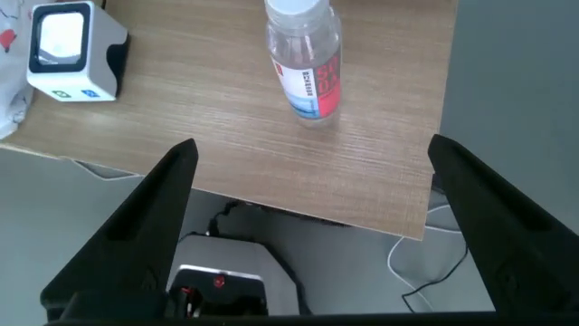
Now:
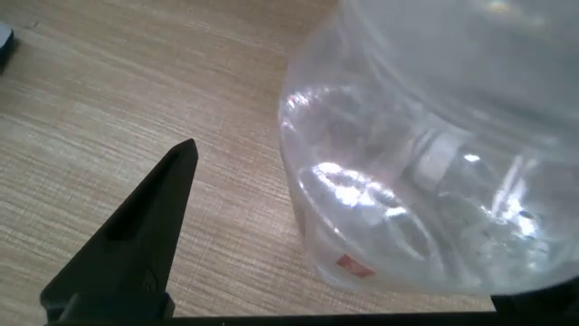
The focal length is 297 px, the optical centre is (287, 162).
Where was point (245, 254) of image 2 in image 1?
[264, 117]
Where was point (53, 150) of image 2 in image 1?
[164, 87]
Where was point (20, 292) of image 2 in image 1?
[168, 148]
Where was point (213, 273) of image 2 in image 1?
[250, 127]
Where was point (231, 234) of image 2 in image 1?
[256, 109]
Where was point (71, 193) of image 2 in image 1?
[177, 105]
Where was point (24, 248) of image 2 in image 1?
[164, 131]
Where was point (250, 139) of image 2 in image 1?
[259, 62]
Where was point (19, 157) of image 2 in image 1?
[149, 93]
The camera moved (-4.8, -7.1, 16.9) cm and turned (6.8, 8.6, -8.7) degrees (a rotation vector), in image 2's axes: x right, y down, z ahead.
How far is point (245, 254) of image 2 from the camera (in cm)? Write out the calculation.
Match in image 1: (264, 117)
Lens distortion: small
Without the rotation = (264, 117) rotated by (-6.8, -8.6, 8.7) degrees = (223, 146)
Parallax in y = 146 - 254 = -108 px
Pixels from centre = 146 - 162 = -16 px
Depth = (focal length * move down - pixels from centre * move ahead) / parallax = (297 * (-7.1) - (-16) * 16.9) / (-108) = (-2108.7 - (-270.4)) / (-108) = -1838.3 / (-108) = 17.0 cm
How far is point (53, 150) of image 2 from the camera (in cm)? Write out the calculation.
Match in image 1: (164, 87)
Lens distortion: small
Without the rotation = (164, 87) rotated by (-6.8, -8.6, 8.7) degrees = (123, 98)
Parallax in x = 123 - 53 = 70 px
Pixels from centre = 123 - 287 = -164 px
Depth = (focal length * move right - pixels from centre * move ahead) / parallax = (297 * (-4.8) - (-164) * 16.9) / 70 = (-1425.6 - (-2771.6)) / 70 = 1346 / 70 = 19.2 cm
